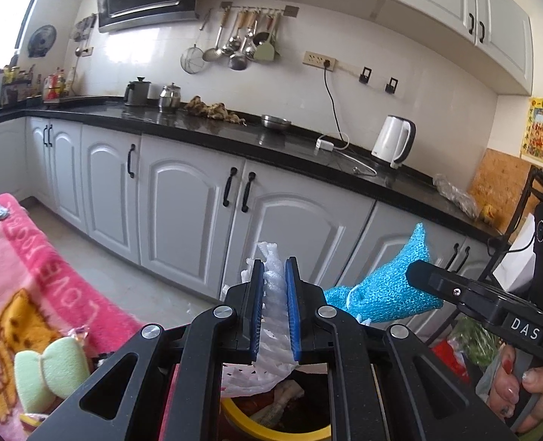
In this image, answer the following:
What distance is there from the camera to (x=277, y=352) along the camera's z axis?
0.313ft

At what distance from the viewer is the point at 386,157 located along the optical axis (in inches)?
35.20

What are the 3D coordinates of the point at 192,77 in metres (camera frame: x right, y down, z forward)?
(-0.443, -0.798, 1.071)

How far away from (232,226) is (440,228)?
2.250 ft

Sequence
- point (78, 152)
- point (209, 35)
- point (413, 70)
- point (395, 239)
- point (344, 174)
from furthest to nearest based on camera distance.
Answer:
point (209, 35)
point (413, 70)
point (78, 152)
point (395, 239)
point (344, 174)

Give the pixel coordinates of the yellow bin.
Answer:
(272, 432)

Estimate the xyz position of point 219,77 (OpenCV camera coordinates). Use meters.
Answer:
(-0.281, -0.763, 1.056)

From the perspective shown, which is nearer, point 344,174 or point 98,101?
point 344,174

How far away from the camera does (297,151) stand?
26.61 inches

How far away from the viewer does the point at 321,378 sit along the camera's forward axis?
41.9cm

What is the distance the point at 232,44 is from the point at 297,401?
1.486 metres

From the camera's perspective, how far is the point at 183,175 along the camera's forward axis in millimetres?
708

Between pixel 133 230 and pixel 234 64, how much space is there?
959 mm

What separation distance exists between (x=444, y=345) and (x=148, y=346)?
114.4 centimetres

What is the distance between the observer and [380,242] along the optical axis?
0.671 m

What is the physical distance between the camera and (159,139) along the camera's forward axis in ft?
2.194

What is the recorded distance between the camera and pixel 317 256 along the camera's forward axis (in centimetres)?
73.5

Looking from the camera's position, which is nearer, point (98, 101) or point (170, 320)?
point (170, 320)
